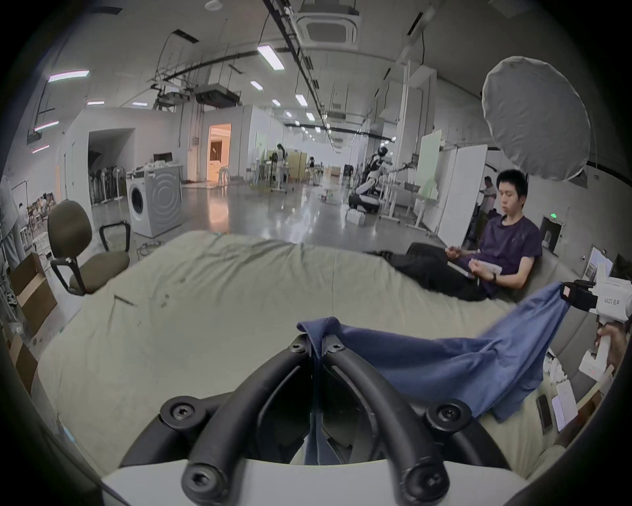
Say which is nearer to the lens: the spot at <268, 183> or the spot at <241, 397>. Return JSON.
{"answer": "spot at <241, 397>"}
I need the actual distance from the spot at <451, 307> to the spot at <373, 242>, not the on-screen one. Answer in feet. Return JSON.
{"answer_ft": 6.3}
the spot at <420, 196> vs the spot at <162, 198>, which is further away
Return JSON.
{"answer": "spot at <420, 196>"}
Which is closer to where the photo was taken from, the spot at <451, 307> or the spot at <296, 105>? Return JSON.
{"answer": "spot at <451, 307>"}
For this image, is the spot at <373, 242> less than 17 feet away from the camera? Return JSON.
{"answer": true}
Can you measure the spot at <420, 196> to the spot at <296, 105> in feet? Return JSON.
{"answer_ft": 18.8}
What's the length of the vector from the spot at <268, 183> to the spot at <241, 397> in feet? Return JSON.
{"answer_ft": 21.0}
